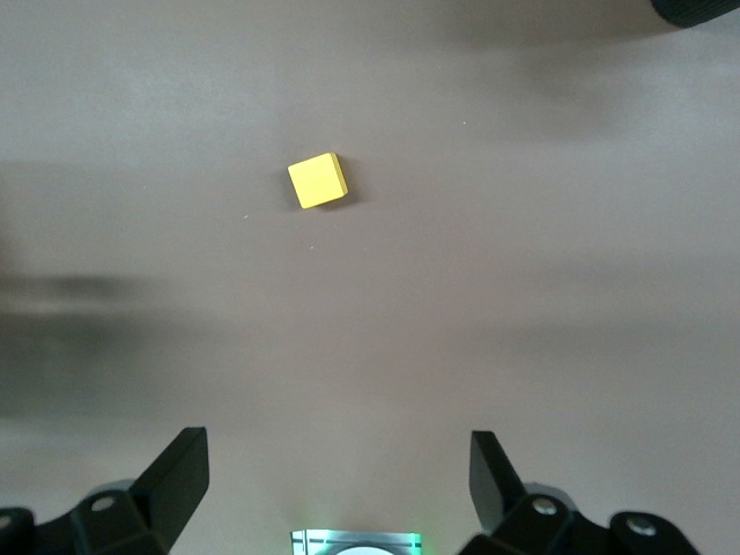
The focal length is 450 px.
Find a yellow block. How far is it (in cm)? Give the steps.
Location: (317, 176)
Endpoints: (295, 188), (341, 172)
Apparent size = √((341 - 295)² + (188 - 172)²) = 49 px
True size ≈ 5.4 cm
Depth = focal length × true size / apparent size = 450 × 5.4 / 49 = 49.6 cm
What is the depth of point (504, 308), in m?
0.564
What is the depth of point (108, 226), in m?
0.566
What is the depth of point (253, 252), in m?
0.565
